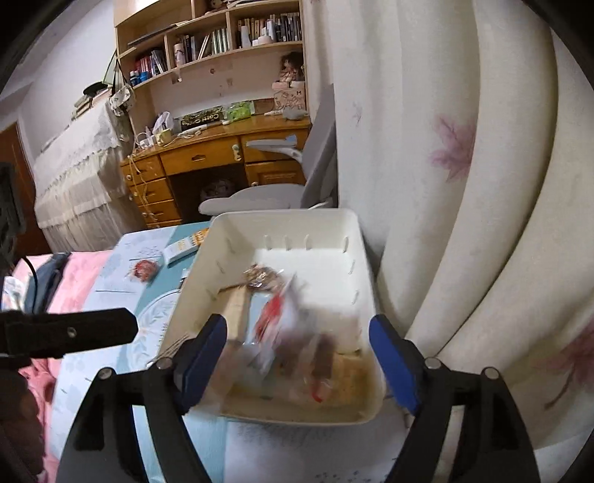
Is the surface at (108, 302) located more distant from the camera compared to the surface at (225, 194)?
no

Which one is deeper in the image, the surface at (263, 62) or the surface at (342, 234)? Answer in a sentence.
Between the surface at (342, 234) and the surface at (263, 62), the one lying at greater depth is the surface at (263, 62).

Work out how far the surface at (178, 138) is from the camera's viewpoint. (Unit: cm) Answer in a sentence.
The estimated depth of the surface at (178, 138) from the camera is 105.0 cm.

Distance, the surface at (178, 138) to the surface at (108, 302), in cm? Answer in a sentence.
The distance from the surface at (178, 138) to the surface at (108, 302) is 107.1 cm.

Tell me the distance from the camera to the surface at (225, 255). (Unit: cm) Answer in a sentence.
The estimated depth of the surface at (225, 255) from the camera is 40.8 cm.

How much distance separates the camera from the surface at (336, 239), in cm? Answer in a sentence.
Along the camera's viewing axis, the surface at (336, 239) is 41.2 cm out.

